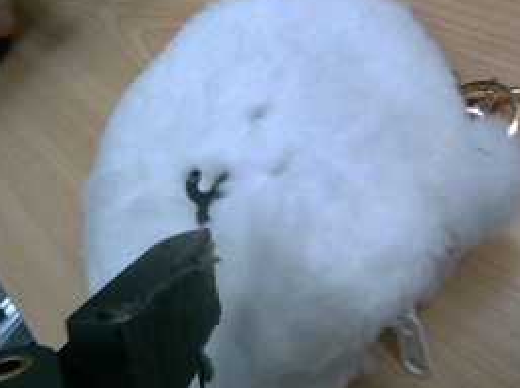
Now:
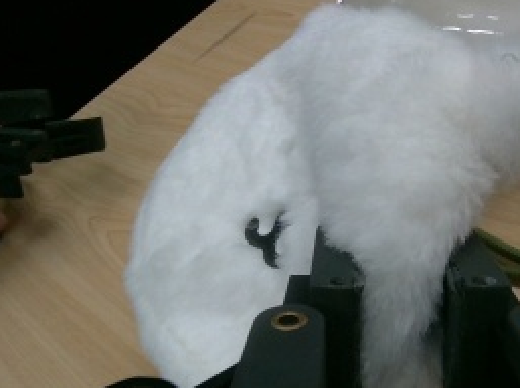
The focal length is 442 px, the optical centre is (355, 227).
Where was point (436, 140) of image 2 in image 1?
moved
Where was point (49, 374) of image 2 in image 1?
[71, 211]
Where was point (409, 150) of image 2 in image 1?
moved
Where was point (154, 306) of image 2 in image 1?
moved
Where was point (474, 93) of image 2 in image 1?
moved
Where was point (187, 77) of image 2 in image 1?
out of view
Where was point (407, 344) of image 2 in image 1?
moved
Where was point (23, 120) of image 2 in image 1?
out of view
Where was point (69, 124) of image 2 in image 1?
out of view
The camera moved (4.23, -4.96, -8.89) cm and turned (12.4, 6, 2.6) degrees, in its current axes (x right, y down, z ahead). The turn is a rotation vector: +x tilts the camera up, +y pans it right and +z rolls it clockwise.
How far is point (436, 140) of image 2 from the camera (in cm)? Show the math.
In image 1: it moved, so can't triangulate
Estimated depth ~ 8.8 cm
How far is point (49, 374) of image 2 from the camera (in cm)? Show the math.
In image 1: (71, 211)
Lens distortion: small
Corrected for the turn = (71, 211) rotated by (-12.4, -6, -2.6) degrees = (-4, 326)
Parallax in x = -4 - 49 = -53 px
Pixels from centre = -4 - 355 = -359 px
Depth = (focal length * move right - pixels from centre * move ahead) / parallax = (442 * 4.23 - (-359) * (-8.89)) / (-53) = (1869.66 - 3191.51) / (-53) = -1321.85 / (-53) = 24.9 cm
